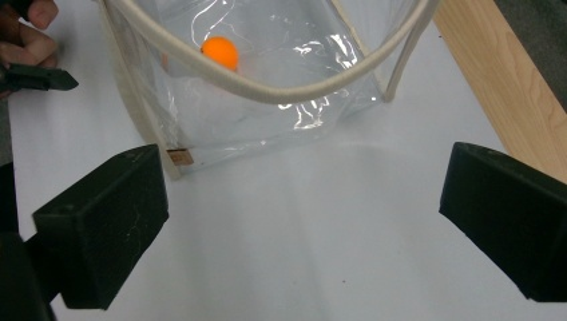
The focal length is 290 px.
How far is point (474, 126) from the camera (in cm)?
30.2
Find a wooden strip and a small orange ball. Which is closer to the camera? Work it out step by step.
Wooden strip: at (524, 111), depth ≈ 32.4 cm
Small orange ball: at (219, 50), depth ≈ 29.4 cm
Comparison: 29.4 < 32.4
Closer: small orange ball
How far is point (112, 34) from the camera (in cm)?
13.6
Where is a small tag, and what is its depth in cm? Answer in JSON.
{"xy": [179, 155], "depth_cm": 25.8}
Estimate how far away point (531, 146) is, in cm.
31.3
